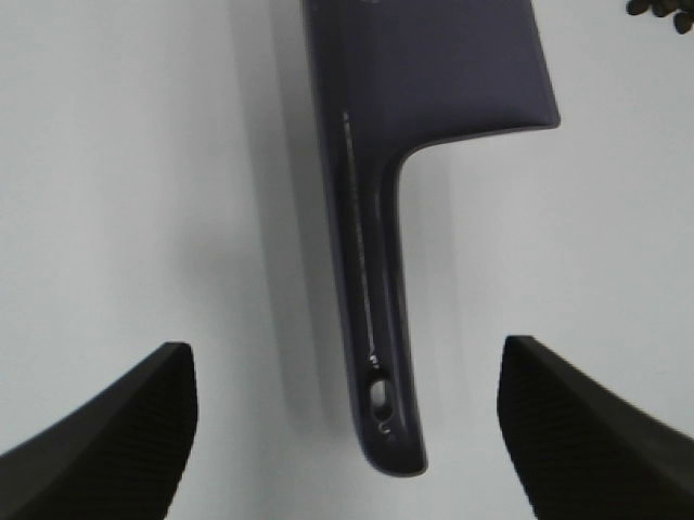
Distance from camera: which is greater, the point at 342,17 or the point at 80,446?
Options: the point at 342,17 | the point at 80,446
the point at 342,17
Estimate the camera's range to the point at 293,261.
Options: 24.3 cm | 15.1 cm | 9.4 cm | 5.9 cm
24.3 cm
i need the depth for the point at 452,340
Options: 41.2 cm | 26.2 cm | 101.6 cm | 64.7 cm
26.2 cm
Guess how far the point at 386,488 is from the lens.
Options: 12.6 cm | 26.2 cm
26.2 cm
